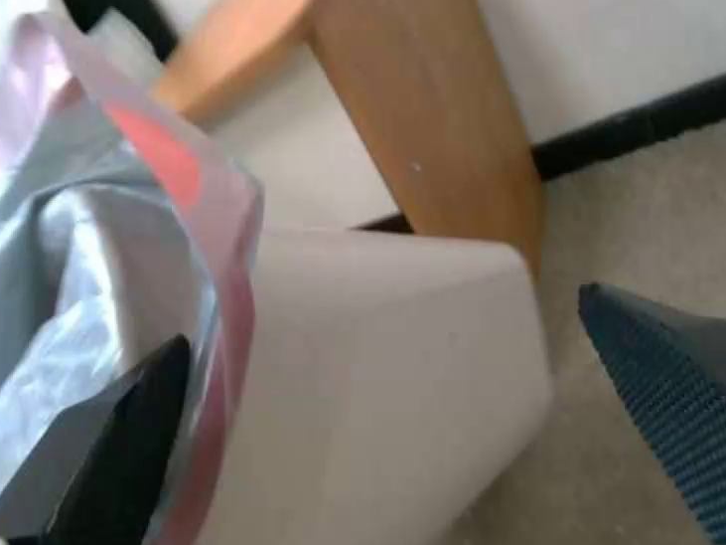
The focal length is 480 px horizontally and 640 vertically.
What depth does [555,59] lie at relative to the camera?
66.3 cm

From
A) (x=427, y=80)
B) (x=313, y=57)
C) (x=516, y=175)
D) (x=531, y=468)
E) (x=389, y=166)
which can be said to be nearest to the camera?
(x=313, y=57)

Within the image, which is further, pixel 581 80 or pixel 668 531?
pixel 581 80

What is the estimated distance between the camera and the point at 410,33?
50.4cm

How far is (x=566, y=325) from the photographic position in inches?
25.66

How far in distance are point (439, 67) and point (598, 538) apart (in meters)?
0.42

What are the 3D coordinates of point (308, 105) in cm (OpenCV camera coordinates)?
(-4.6, -10.6, 40.8)

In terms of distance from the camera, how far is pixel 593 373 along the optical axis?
0.60 metres

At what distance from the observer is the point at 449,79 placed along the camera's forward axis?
1.840 feet

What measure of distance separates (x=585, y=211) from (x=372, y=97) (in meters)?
0.42

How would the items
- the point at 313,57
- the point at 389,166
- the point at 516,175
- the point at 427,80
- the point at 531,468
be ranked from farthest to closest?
the point at 516,175 → the point at 531,468 → the point at 427,80 → the point at 389,166 → the point at 313,57

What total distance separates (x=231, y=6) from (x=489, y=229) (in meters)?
0.40

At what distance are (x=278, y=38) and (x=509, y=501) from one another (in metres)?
0.48

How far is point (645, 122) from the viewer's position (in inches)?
26.47

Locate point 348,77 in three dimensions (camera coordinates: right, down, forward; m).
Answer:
(-0.013, -0.125, 0.408)

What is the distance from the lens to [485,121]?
0.63m

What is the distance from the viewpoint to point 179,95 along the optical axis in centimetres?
49.6

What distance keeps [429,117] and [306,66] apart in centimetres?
17.1

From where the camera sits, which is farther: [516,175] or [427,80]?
[516,175]

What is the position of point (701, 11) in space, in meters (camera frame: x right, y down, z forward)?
(0.399, -0.231, 0.566)

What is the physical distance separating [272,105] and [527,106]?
1.492ft

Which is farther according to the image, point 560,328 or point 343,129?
point 560,328

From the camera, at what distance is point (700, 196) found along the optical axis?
0.61 metres
